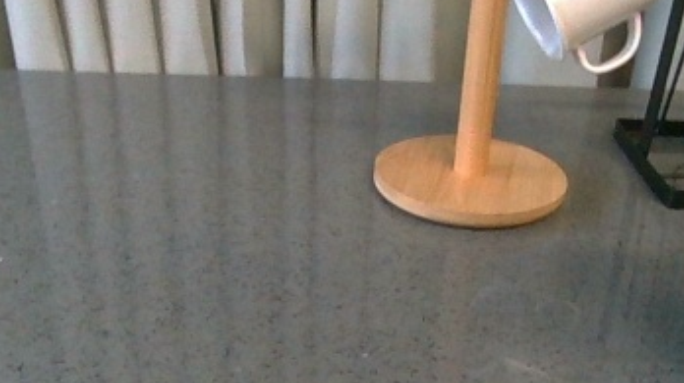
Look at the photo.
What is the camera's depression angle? 25 deg
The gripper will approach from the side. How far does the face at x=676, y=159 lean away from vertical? 88 deg
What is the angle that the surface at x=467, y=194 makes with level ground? 1 deg
